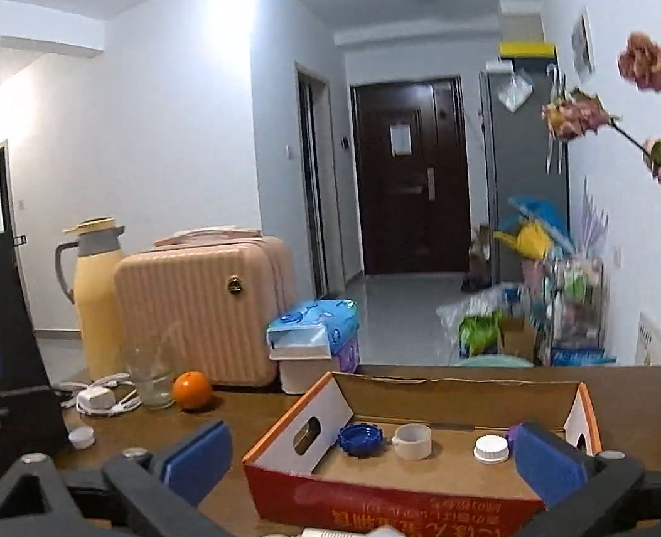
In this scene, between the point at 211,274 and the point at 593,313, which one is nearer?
the point at 211,274

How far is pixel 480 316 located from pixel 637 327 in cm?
125.7

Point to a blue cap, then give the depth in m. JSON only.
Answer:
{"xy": [360, 438], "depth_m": 0.522}

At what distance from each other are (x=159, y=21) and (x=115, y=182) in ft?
4.147

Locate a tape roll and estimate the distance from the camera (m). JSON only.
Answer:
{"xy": [413, 440], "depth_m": 0.519}

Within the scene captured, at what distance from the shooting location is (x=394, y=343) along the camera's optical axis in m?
3.129

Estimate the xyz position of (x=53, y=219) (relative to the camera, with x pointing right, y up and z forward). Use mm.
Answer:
(-2454, 483, 3593)

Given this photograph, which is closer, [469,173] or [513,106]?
[513,106]

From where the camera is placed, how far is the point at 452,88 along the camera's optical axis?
4446 millimetres

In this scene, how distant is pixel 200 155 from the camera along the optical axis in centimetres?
301.2

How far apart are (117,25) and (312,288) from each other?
2.776m

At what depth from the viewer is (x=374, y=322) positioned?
11.793ft

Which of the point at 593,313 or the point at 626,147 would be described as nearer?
the point at 626,147

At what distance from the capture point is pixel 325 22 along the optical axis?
4.140m

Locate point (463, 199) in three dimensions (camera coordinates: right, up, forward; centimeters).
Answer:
(135.1, 72.4, 464.3)

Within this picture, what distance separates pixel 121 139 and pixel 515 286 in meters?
2.997

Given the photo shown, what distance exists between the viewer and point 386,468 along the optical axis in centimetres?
48.5

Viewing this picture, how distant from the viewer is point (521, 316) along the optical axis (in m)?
2.541

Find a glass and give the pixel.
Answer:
(148, 376)

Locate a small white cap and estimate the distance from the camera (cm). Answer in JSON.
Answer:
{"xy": [82, 436], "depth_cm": 58.0}

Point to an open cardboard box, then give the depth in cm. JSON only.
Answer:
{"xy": [393, 501], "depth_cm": 35.0}

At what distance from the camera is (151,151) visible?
3126 millimetres
